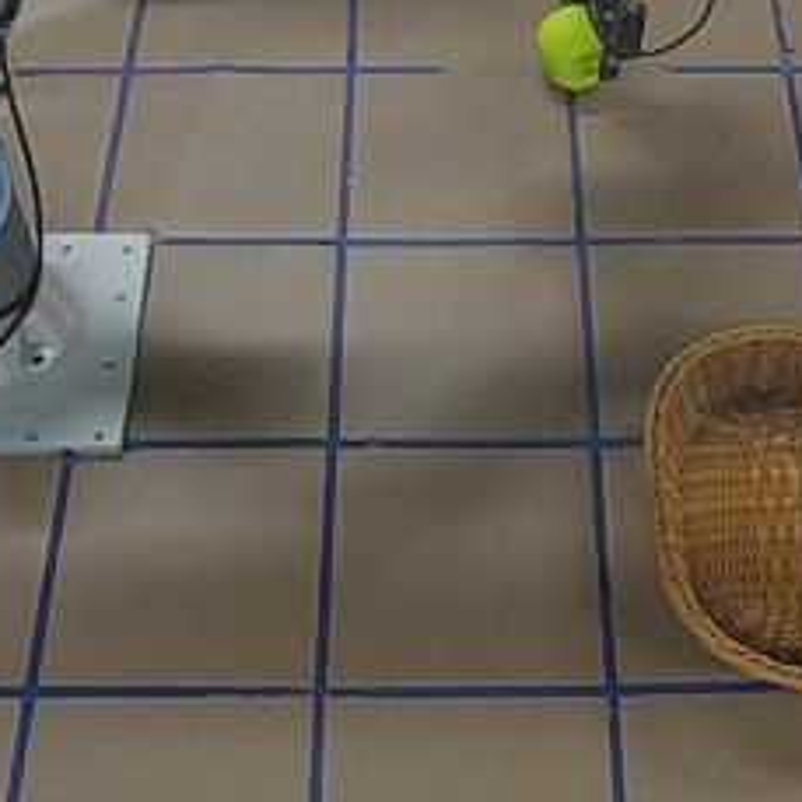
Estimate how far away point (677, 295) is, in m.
1.266
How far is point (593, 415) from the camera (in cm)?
119.4
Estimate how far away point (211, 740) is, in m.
1.045
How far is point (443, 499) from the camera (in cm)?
115.3
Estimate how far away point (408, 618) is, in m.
1.095
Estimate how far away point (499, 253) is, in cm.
129.6
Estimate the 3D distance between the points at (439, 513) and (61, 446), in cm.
35.2
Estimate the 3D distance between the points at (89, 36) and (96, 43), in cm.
1.6
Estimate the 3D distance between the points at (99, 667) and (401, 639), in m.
0.252
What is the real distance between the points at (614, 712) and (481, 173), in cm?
60.2
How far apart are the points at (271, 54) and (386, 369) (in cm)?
45.5
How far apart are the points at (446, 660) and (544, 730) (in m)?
0.101
